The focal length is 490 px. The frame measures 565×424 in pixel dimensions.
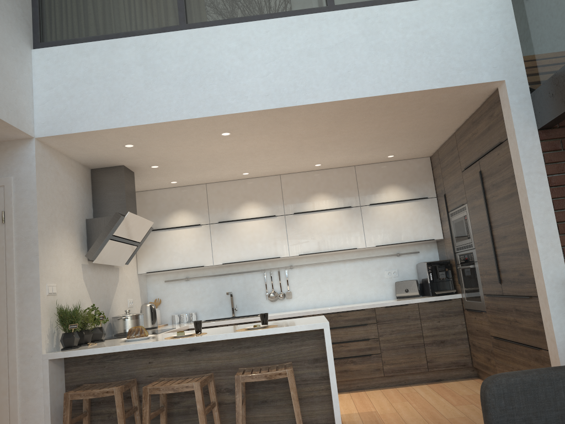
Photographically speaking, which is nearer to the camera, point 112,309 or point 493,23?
point 493,23

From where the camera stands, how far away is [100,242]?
163 inches

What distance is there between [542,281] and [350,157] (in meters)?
2.39

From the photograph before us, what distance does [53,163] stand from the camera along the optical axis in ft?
12.6

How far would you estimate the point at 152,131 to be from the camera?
3.74 metres

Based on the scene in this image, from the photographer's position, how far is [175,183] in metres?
5.48

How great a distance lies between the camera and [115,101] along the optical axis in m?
3.62

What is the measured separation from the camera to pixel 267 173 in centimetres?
550

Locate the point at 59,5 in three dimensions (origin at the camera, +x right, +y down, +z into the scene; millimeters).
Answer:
(-1738, -1604, 3810)

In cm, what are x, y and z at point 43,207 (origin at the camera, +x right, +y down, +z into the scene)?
(-176, -3, 361)

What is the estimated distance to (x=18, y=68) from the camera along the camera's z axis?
349cm

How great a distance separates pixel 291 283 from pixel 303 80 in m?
2.81

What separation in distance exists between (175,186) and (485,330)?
11.7ft

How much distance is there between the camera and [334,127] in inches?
163

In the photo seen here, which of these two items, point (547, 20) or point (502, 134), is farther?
point (502, 134)

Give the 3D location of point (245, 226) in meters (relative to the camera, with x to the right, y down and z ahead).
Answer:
(-0.42, 0.17, 5.54)

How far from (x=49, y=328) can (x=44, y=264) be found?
46 centimetres

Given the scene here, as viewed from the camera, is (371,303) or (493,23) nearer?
(493,23)

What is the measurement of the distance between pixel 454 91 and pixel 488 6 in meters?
0.67

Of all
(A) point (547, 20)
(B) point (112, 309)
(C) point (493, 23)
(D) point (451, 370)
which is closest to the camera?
(A) point (547, 20)

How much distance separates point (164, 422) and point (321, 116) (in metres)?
2.49

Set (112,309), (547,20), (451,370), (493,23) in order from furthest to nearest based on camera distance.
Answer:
(451,370)
(112,309)
(493,23)
(547,20)

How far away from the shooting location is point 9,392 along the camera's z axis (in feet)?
10.9
